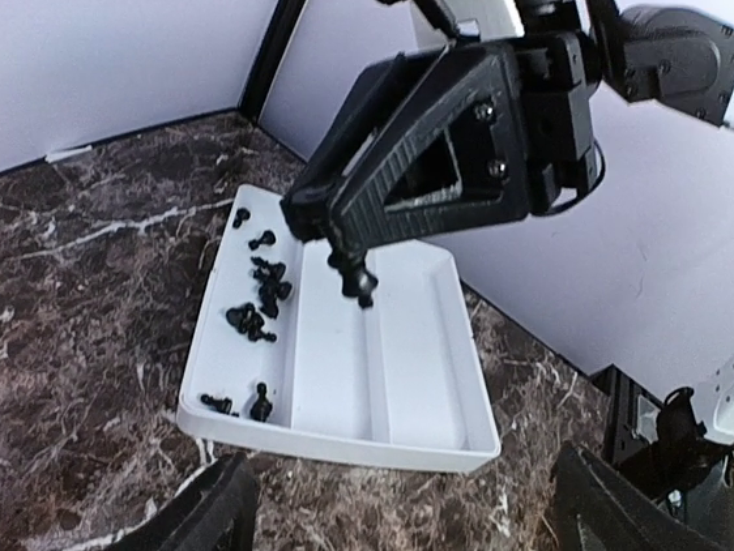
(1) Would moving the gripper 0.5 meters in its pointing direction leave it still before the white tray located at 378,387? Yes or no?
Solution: no
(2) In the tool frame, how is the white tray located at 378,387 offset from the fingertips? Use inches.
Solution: left 0.8 inches, down 7.4 inches, forward 9.3 inches
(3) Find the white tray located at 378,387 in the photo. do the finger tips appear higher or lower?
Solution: lower
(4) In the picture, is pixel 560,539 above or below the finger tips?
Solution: below
